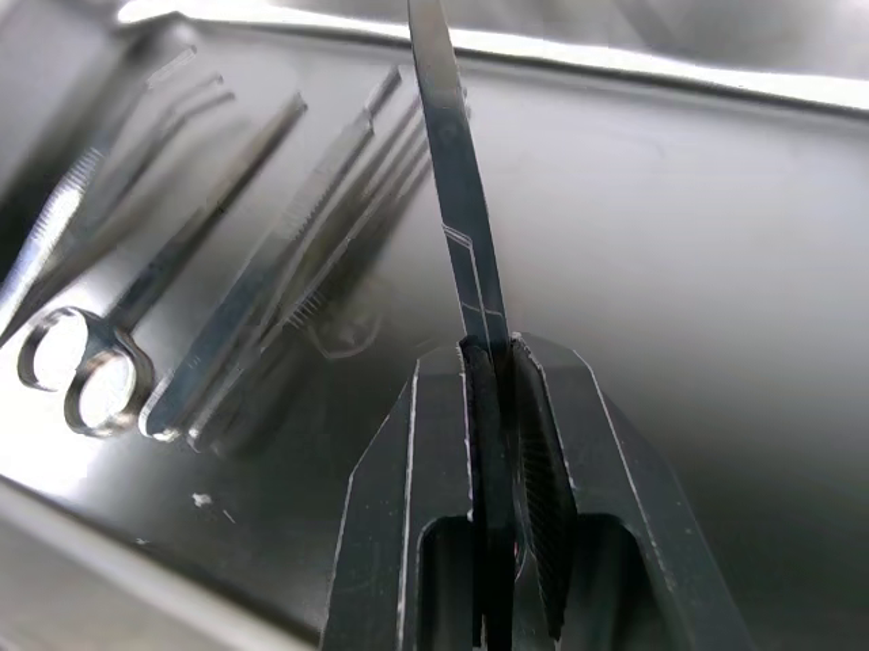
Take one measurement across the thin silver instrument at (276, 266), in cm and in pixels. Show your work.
Actual size ≈ 11.1 cm
Edges: (156, 437), (372, 131)
Apparent size = sqrt((372 - 156)^2 + (437 - 131)^2) = 375 px
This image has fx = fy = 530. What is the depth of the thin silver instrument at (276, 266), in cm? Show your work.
Distance from the camera = focal length * actual size / apparent size = 530 * 11.1 / 375 = 15.7 cm
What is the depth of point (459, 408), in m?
0.07
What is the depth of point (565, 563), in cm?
6.1
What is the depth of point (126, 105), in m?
0.18
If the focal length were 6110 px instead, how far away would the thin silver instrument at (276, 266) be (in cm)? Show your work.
Distance from the camera = focal length * actual size / apparent size = 6110 * 11.1 / 375 = 180.9 cm
